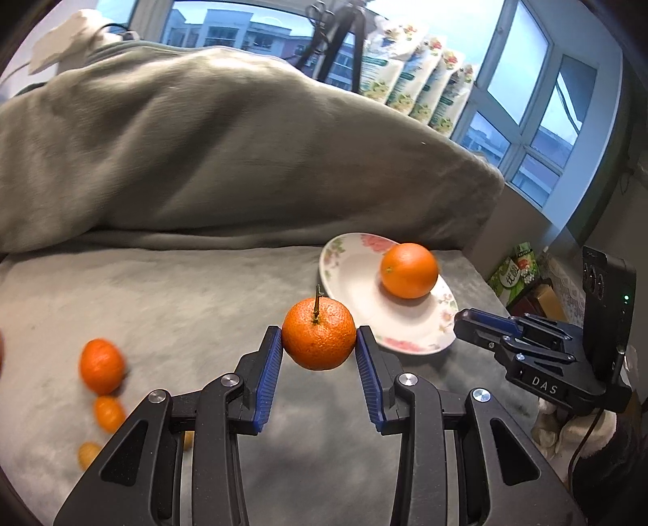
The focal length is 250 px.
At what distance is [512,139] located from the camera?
124.0cm

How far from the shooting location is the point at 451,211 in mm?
375

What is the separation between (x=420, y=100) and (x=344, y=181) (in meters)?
0.340

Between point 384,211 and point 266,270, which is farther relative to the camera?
point 384,211

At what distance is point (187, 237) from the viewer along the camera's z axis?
0.808 ft

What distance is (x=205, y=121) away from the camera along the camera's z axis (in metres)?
0.172

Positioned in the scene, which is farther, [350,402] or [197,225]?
[197,225]

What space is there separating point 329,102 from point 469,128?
149.3 centimetres

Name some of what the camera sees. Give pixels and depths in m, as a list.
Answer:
- large orange (409, 270): 0.256 m
- floral plate (357, 301): 0.265 m
- stemmed mandarin (319, 335): 0.106 m

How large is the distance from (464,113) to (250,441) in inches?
63.51

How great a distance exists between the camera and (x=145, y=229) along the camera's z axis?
223 mm

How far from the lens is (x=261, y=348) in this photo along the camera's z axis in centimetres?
10.0

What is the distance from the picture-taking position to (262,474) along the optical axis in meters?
0.119

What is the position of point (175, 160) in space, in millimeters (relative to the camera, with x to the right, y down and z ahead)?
(-130, -98, 183)

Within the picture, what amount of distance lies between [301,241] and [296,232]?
0.015 meters

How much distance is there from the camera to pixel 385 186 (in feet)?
0.984

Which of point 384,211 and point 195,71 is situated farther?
point 384,211

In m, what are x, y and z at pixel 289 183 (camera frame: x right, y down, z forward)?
(-0.031, -0.087, 0.244)
